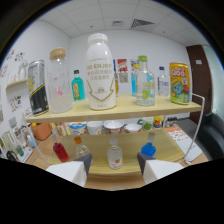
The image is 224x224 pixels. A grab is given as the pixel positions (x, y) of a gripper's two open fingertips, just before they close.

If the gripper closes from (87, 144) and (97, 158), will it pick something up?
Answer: No

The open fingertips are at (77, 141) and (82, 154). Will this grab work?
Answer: Yes

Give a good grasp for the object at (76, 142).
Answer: [[73, 149], [87, 145]]

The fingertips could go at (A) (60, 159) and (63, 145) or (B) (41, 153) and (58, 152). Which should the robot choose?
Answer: A

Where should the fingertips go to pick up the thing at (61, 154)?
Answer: [[50, 152], [70, 150]]

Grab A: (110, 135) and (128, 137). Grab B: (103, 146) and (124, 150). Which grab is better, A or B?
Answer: B

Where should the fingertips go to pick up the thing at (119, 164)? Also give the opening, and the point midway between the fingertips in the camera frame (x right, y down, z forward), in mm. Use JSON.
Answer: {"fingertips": [[101, 150], [126, 147]], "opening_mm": 58, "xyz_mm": [5, 85, 193]}

